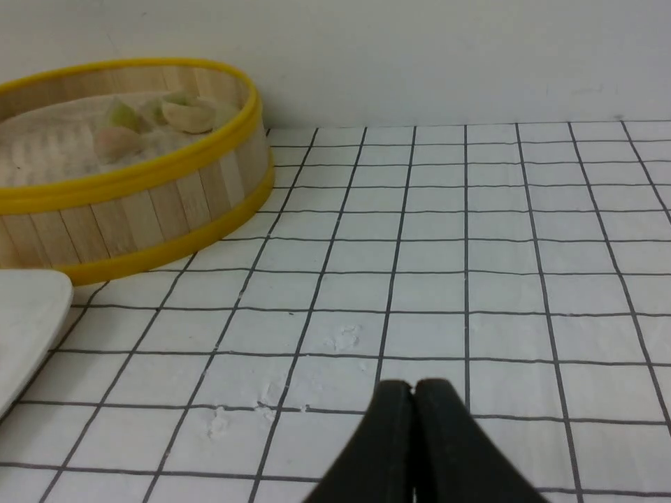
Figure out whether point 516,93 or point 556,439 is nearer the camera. point 556,439
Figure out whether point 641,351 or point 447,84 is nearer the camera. point 641,351
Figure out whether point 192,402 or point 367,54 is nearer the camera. point 192,402
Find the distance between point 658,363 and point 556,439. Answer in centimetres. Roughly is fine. 8
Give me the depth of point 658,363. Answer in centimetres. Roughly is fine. 32
